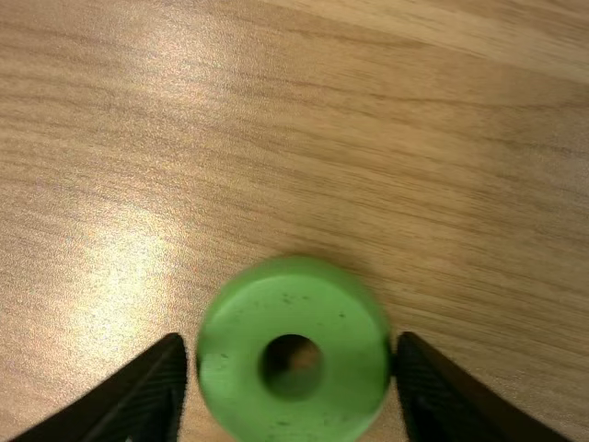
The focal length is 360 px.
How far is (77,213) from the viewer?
11.0 centimetres

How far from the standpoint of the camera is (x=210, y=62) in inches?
4.20

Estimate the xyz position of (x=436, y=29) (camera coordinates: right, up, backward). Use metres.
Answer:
(0.043, 0.056, -0.103)

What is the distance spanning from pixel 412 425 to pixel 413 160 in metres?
0.070

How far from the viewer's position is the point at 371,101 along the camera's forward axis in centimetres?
10.4

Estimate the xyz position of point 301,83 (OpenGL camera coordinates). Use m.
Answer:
(0.004, 0.041, -0.105)

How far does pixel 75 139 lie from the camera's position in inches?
4.32

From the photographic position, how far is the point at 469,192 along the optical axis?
10.4 cm

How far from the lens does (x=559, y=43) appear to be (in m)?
0.101

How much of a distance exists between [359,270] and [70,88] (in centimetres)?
10.4

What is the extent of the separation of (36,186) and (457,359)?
0.459 ft

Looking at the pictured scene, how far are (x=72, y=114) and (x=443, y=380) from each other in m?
0.122

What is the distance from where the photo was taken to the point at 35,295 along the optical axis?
0.368 ft

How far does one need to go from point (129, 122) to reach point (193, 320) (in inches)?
2.52

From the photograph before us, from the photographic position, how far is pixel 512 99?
10.2 cm

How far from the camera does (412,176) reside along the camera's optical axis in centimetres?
10.5

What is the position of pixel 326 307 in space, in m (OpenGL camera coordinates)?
(0.009, -0.021, -0.090)

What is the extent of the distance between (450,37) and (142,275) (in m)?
0.116
